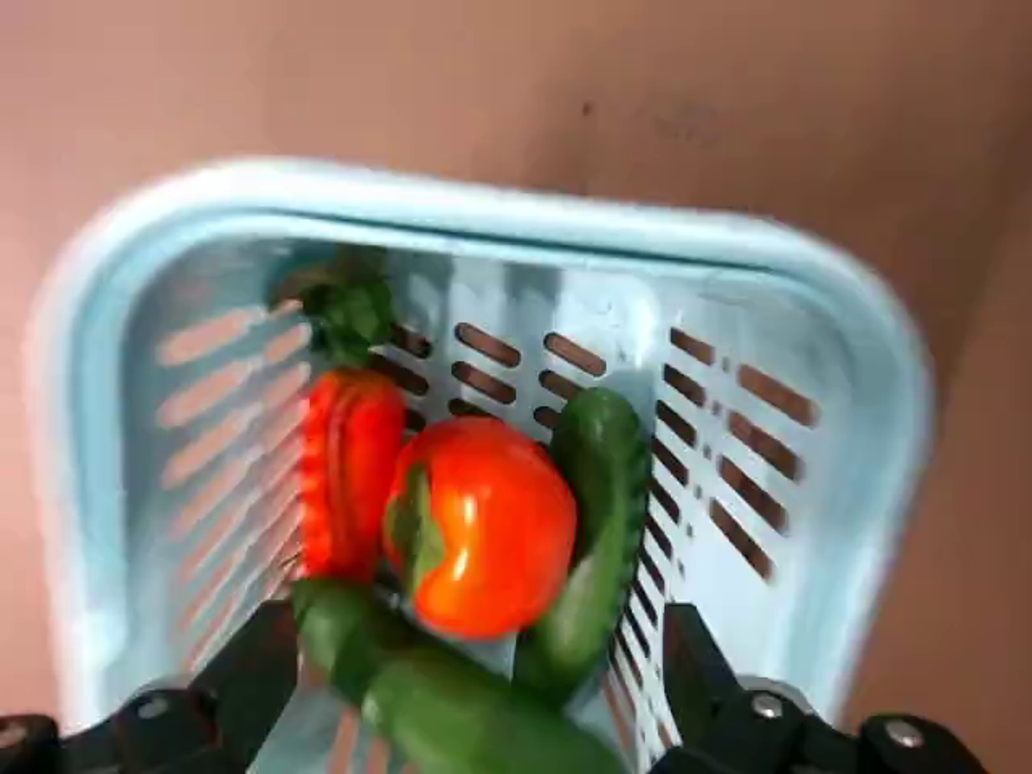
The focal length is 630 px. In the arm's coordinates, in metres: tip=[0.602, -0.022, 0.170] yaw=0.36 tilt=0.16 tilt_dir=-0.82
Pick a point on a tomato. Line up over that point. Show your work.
Tomato: pixel (481, 511)
Where the gripper would land: (482, 483)
Gap right in the picture ≈ 0.000 m
Gap up in the picture ≈ -0.009 m
Picture right, in the arm's axes = (cos(yaw), sin(yaw)) = (cos(0.36), sin(0.36)) = (0.936, 0.352)
Picture up, in the arm's axes = (-sin(yaw), cos(yaw)) = (-0.352, 0.936)
Move = gap right * picture right + gap up * picture up = 0.000 * (0.936, 0.352) + (-0.009) * (-0.352, 0.936) = (0.003, -0.008) m
Target = tip + move = (0.602, -0.022) + (0.003, -0.008) = (0.605, -0.030) m
Length of the move = sqrt(0.003^2 + (-0.008)^2) = 0.009 m
Already lined up (within 0.02 m)? 0.009 < 0.02, so yes
